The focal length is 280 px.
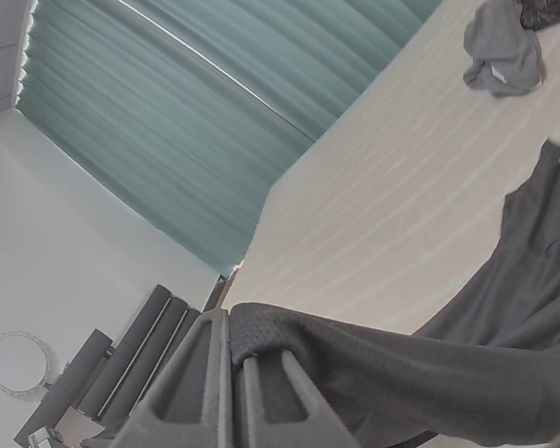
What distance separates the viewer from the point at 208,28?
1.454 meters

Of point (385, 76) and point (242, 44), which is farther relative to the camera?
point (242, 44)

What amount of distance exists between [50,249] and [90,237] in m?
0.409

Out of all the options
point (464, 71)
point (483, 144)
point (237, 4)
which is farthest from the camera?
point (237, 4)

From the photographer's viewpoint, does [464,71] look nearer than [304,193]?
Yes

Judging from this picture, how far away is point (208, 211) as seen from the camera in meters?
2.398

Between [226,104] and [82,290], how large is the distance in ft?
6.569

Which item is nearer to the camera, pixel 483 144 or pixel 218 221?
pixel 483 144

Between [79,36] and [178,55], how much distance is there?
0.916 meters

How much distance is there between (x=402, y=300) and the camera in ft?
1.467

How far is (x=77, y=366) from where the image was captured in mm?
1623

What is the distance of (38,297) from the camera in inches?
72.83

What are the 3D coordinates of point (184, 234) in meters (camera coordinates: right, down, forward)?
(-0.903, 0.118, 2.635)

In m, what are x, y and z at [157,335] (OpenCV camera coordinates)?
(-0.952, 0.944, 2.163)

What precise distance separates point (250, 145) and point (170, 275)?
1.443 m

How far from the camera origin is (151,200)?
2.436 m

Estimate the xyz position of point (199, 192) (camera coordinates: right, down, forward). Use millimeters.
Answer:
(-665, -254, 2284)

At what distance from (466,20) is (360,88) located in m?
0.922

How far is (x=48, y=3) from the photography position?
133.3 centimetres

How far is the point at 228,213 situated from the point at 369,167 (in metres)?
1.706

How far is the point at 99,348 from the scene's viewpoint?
178.7cm

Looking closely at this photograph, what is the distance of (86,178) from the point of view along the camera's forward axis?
7.601 ft

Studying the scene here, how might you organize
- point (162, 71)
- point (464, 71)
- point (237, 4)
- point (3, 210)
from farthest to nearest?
point (3, 210) > point (162, 71) > point (237, 4) > point (464, 71)
